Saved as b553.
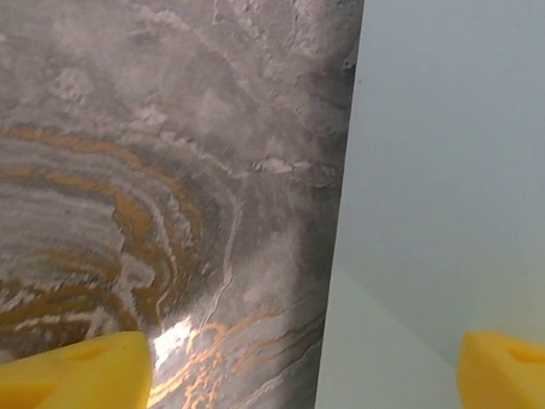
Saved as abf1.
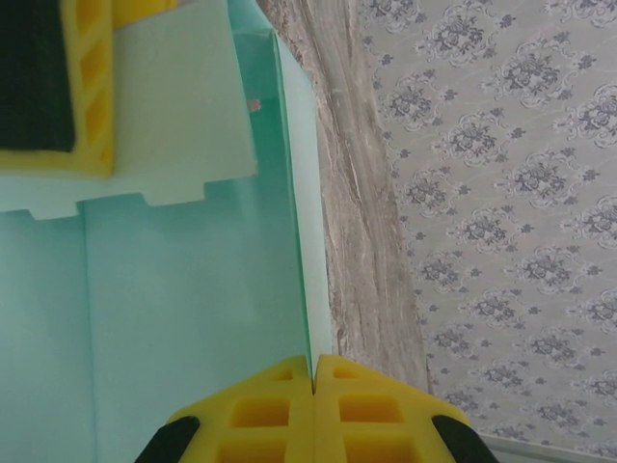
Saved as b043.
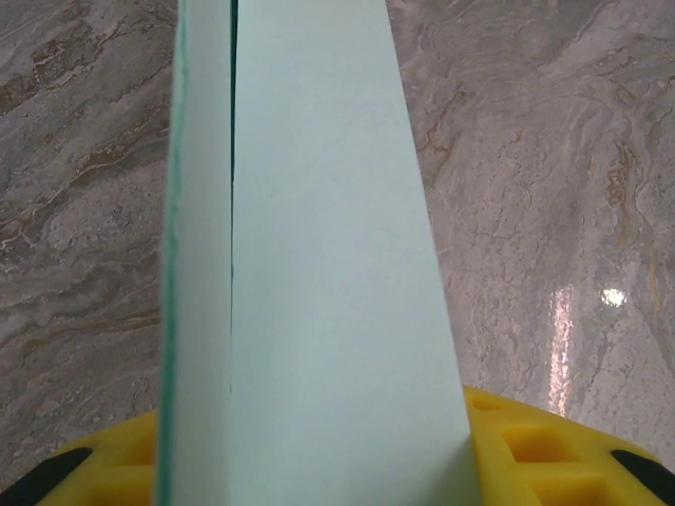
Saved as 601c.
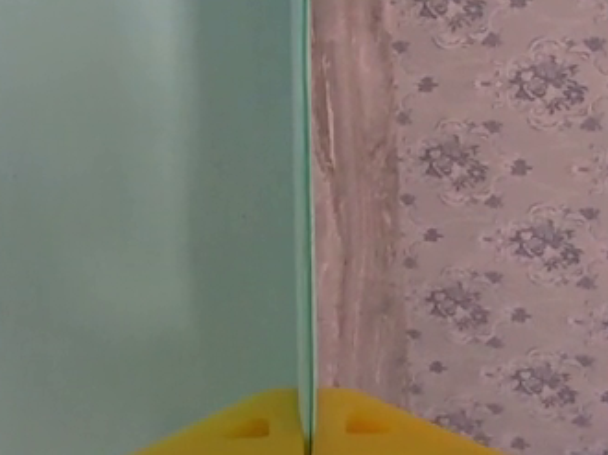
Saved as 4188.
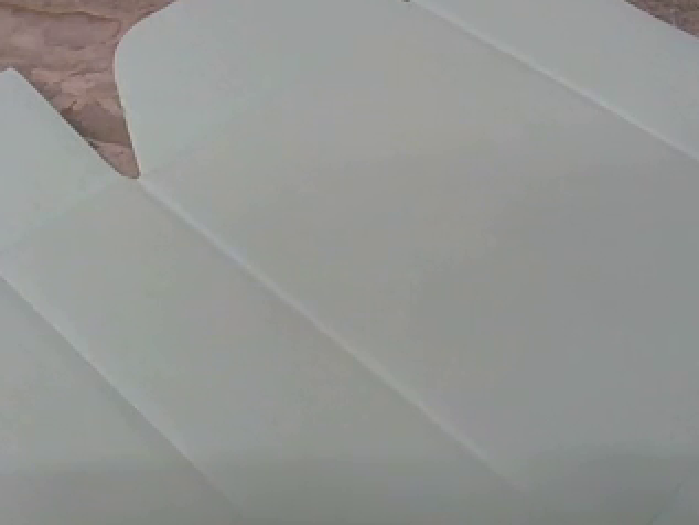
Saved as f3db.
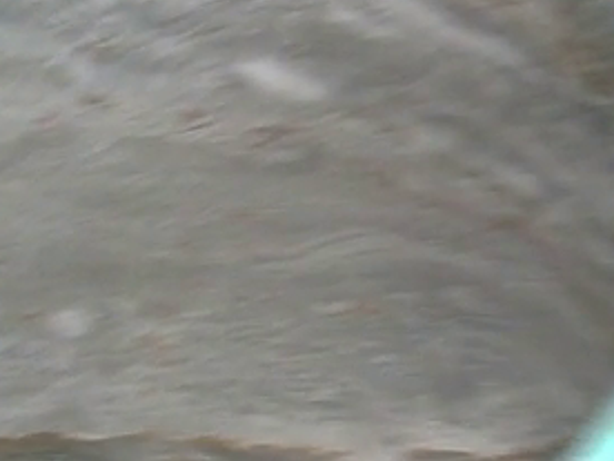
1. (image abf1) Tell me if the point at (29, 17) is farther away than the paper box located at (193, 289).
no
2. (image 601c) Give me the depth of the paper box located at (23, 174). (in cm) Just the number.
11.8
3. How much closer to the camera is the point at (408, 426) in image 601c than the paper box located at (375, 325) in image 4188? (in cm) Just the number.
10.7
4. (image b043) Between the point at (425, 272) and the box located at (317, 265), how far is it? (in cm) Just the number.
2.0
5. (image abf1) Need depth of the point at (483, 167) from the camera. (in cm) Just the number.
44.9
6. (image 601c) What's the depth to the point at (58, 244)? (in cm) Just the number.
12.0
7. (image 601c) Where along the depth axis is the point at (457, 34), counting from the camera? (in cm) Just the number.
48.0
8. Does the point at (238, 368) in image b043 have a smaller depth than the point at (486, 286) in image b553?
yes
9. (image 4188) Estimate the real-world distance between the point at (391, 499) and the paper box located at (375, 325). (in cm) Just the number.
4.1
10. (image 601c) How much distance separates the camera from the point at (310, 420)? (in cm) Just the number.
8.2
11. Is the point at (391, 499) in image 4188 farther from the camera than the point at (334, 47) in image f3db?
no
